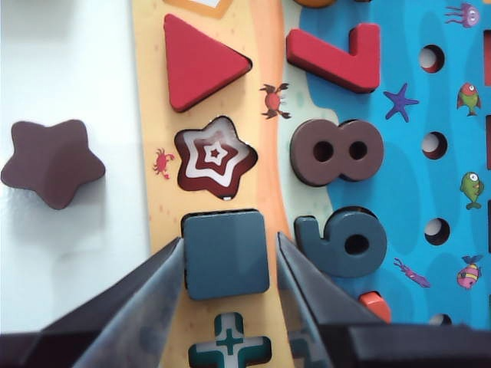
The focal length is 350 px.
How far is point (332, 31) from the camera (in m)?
0.15
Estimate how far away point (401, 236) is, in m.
0.16
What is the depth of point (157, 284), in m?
0.09
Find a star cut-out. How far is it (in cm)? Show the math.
Location: (51, 162)
Edges: (51, 126), (53, 207)
Size in pixels = sqrt((53 - 51)**2 + (207 - 126)**2) = 81 px
Physical size ~ 2.9 cm
Distance from the camera = focal length * physical size / size in pixels = 350 * 2.9 / 81 = 12.5 cm
